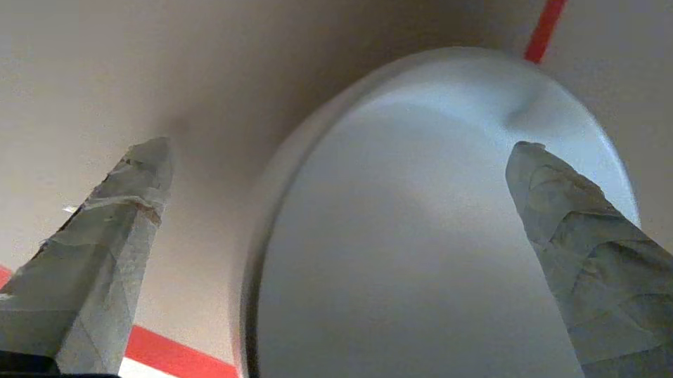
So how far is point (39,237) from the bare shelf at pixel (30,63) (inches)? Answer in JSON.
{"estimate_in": 1.7}
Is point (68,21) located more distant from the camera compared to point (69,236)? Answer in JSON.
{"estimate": true}
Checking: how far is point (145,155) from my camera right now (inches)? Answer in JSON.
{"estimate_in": 4.3}
